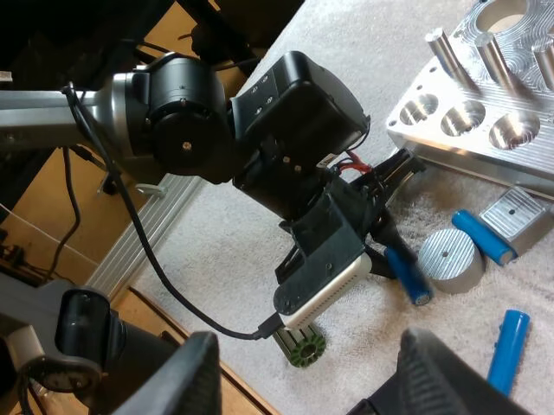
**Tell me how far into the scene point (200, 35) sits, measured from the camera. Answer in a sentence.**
Point (200, 35) appears at a camera distance of 237.8 centimeters.

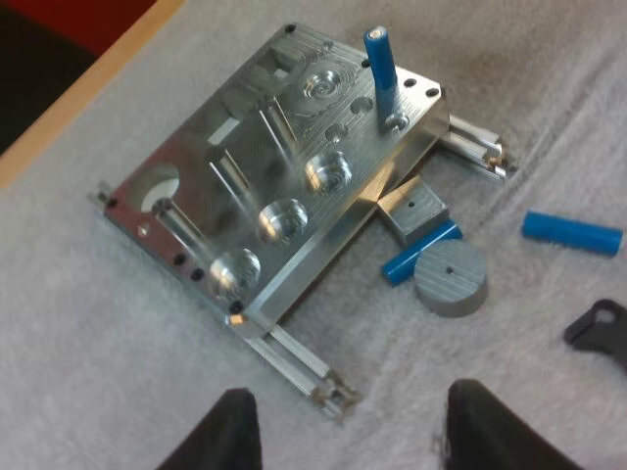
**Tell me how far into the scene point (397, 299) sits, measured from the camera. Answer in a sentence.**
Point (397, 299) appears at a camera distance of 45.0 centimeters.

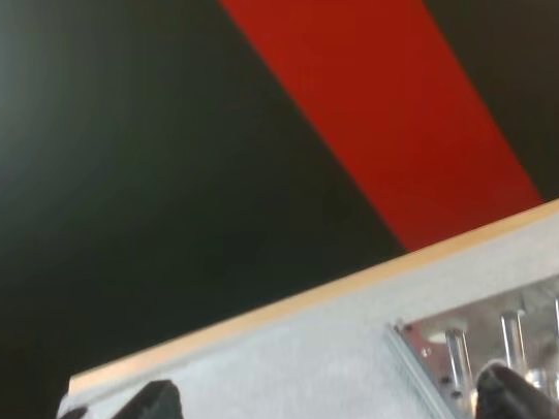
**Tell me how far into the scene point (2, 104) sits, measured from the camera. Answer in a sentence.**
Point (2, 104) appears at a camera distance of 103.7 centimeters.

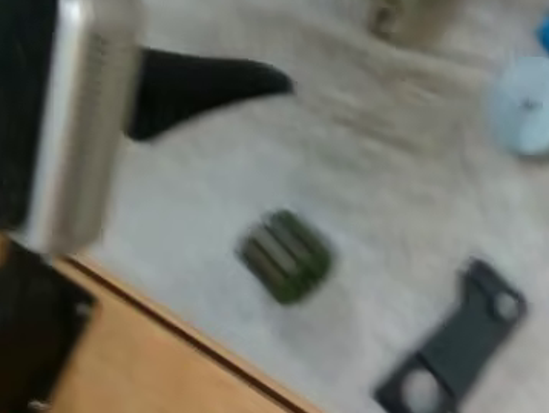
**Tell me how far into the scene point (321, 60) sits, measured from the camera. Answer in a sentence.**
Point (321, 60) appears at a camera distance of 56.7 centimeters.

